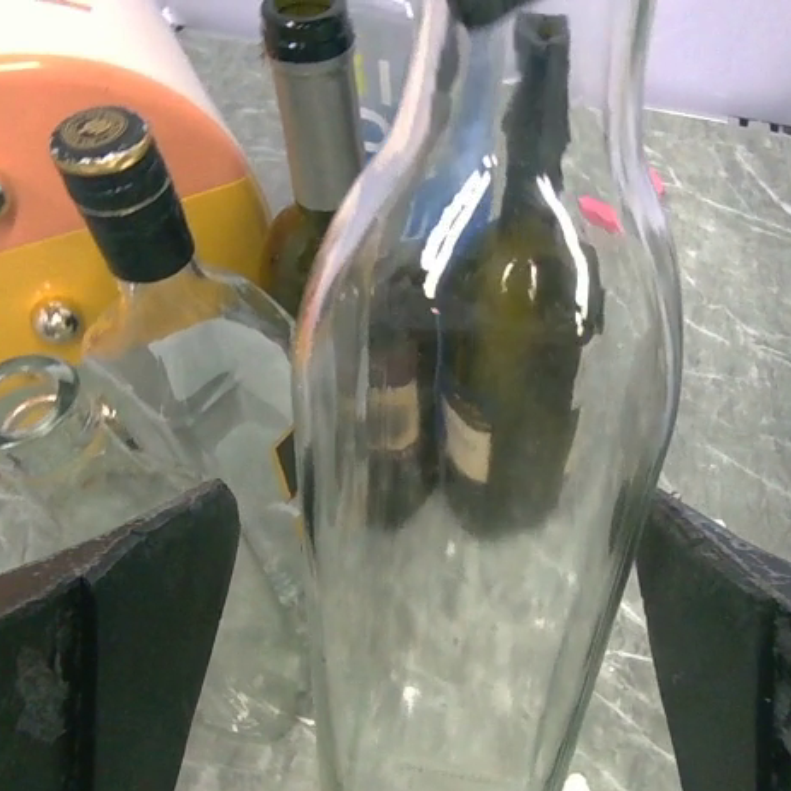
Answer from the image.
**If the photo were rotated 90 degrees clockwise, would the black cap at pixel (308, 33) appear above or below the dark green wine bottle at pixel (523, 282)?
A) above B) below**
A

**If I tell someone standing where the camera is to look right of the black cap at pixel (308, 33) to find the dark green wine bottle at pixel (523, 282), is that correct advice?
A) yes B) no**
A

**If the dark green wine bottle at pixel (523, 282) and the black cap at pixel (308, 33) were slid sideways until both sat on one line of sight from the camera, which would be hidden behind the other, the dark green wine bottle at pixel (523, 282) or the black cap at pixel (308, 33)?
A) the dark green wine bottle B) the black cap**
B

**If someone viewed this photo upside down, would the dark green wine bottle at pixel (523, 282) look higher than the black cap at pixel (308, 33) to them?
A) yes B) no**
A

